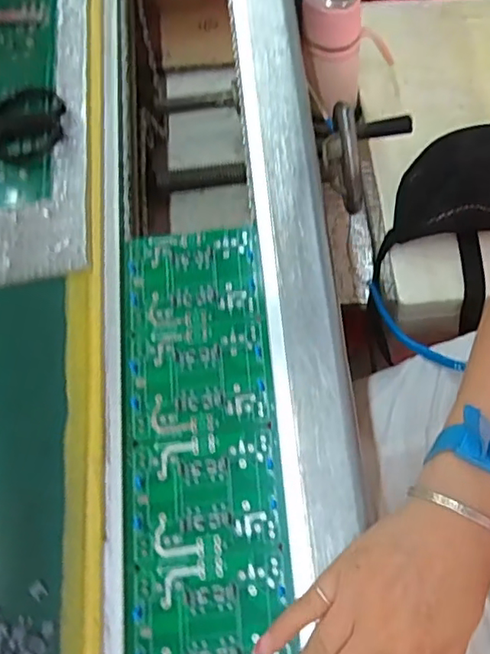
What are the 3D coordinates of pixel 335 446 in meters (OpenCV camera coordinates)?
(0.056, 0.073, 0.331)

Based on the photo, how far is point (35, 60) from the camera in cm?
47.9

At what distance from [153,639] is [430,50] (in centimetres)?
73.2

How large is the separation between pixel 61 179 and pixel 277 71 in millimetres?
178

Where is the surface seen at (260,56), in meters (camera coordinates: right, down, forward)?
(0.017, -0.208, 0.457)

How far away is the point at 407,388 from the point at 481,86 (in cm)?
44.2

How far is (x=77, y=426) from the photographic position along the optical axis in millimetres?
373

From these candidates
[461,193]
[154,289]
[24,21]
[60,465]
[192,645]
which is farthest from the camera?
[461,193]

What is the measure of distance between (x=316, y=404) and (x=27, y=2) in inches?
15.64

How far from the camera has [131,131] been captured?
478 mm

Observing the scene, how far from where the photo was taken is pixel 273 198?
1.334ft

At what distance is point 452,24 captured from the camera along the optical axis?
727mm

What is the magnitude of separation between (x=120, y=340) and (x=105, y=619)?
0.17 m

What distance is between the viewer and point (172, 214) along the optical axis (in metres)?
0.55

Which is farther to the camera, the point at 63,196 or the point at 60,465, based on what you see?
the point at 63,196

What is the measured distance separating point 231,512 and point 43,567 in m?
0.11

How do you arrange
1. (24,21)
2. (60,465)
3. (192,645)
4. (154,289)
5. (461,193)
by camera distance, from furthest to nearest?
(461,193) → (24,21) → (154,289) → (60,465) → (192,645)

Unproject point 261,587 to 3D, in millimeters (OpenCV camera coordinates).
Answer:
(11, 151, 320)

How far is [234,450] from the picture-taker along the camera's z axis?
1.158 ft

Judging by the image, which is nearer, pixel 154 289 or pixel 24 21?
pixel 154 289

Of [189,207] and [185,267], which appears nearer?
[185,267]

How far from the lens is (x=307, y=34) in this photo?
618mm

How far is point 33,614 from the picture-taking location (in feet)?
1.07
